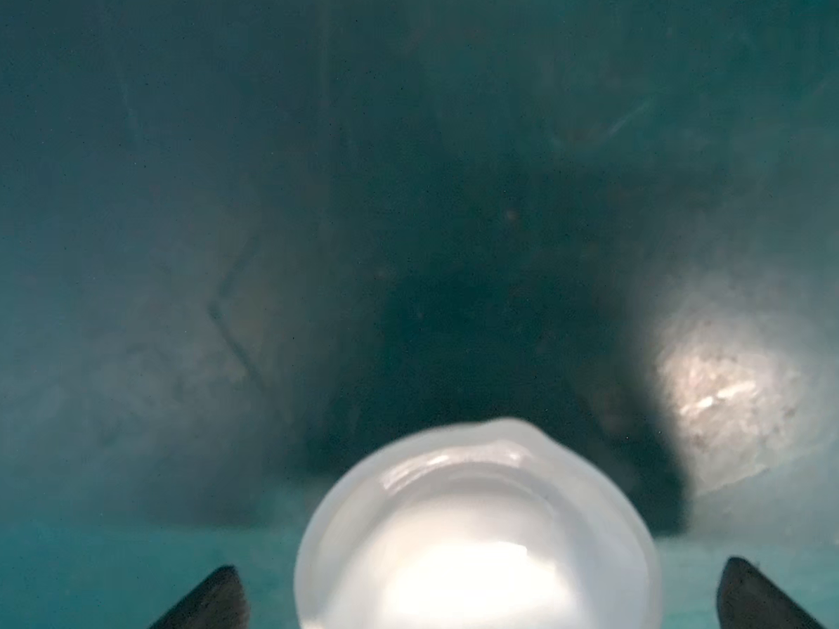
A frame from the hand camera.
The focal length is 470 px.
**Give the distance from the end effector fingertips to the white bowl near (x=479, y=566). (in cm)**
0.5 cm

